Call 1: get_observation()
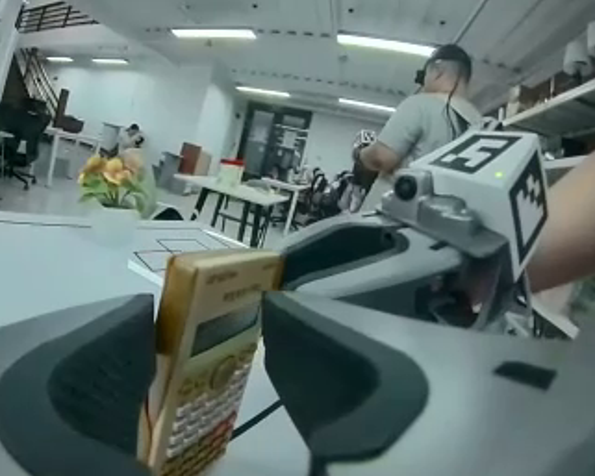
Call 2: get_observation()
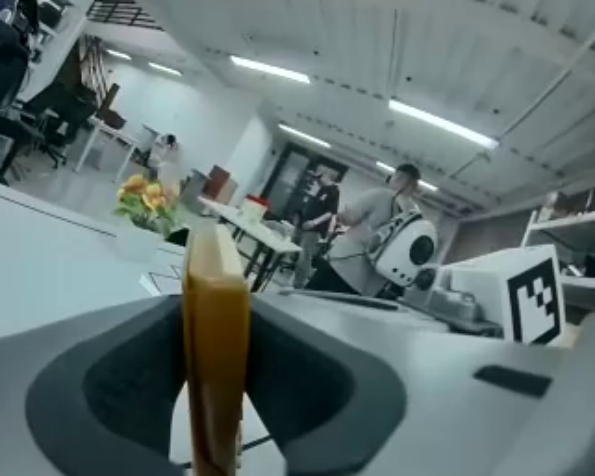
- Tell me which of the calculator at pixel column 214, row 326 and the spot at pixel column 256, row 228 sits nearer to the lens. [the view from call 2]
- The calculator at pixel column 214, row 326.
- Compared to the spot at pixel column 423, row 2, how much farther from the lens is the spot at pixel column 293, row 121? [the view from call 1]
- 247 cm.
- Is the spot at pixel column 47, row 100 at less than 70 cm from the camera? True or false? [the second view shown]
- False.
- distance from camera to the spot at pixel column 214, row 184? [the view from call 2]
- 444 cm.
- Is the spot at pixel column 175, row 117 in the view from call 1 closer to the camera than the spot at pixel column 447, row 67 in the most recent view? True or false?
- False.
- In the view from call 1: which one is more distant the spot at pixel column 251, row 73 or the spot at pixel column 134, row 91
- The spot at pixel column 251, row 73.
